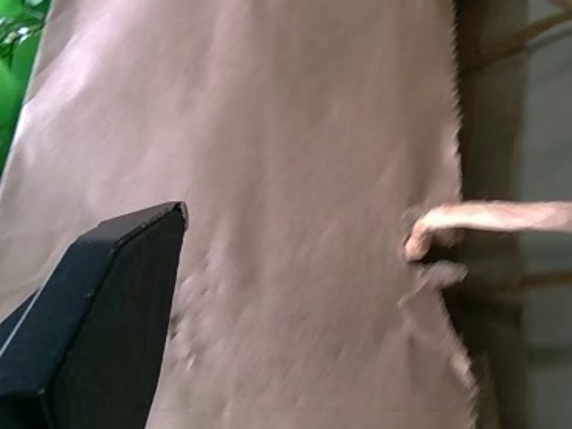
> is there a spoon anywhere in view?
no, no spoon in view
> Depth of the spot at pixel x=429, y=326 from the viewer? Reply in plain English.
Close to 4.5 inches.
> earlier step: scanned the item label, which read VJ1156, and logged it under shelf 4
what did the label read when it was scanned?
VJ1156
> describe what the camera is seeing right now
a creased brown paper surface with a jagged edge fills most of the view, and a pale twisted cord comes through it near a torn spot on the right. a dark gripper finger reaches in from the lower left, and there's something bright green in the top left corner.
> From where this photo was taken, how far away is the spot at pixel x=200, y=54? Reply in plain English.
Close to 7.2 inches.
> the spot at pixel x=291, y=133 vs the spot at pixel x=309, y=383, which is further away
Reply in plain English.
The more distant is the spot at pixel x=291, y=133.
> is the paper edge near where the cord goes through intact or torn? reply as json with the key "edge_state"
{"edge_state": "torn"}
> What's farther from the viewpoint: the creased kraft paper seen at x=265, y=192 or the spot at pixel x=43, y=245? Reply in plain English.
The farther one is the spot at pixel x=43, y=245.
